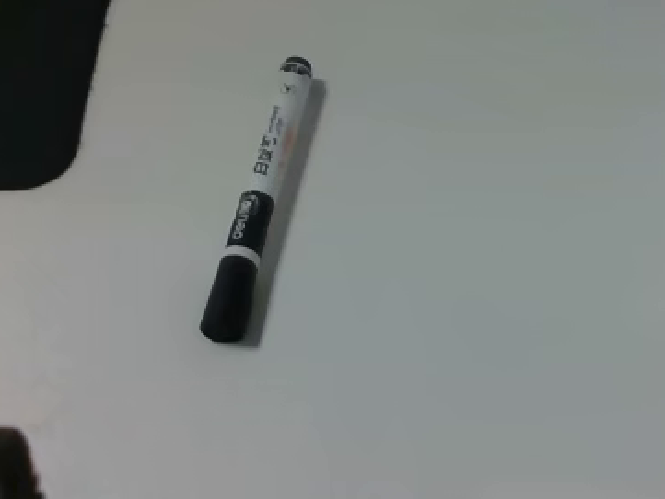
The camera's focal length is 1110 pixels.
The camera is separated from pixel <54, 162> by 18.9 inches.
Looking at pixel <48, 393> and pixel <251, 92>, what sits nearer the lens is pixel <48, 393>.
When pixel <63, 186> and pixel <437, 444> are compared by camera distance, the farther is pixel <63, 186>.
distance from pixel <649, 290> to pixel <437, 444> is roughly 4.1 inches
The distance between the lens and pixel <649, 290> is 16.5 inches.
